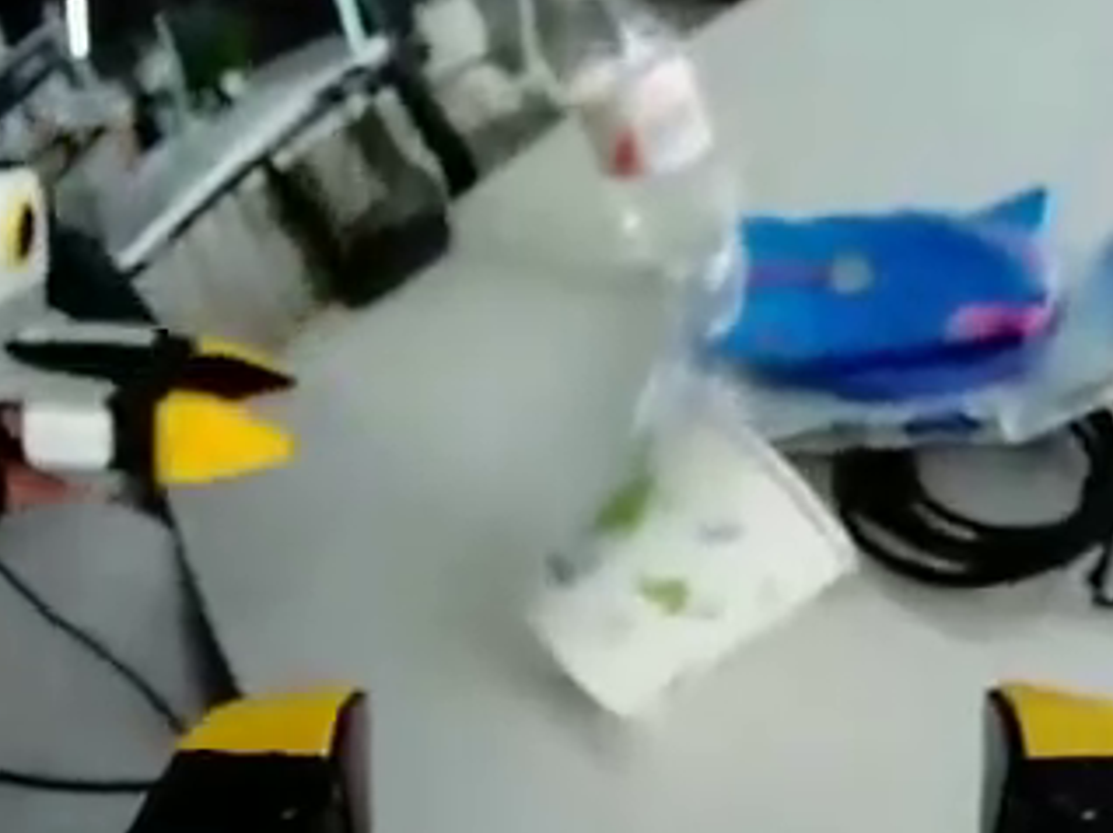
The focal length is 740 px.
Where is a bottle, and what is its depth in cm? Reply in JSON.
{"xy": [628, 85], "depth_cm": 31.1}
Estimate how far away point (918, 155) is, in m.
0.390
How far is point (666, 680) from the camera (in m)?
0.193
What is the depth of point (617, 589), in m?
0.191
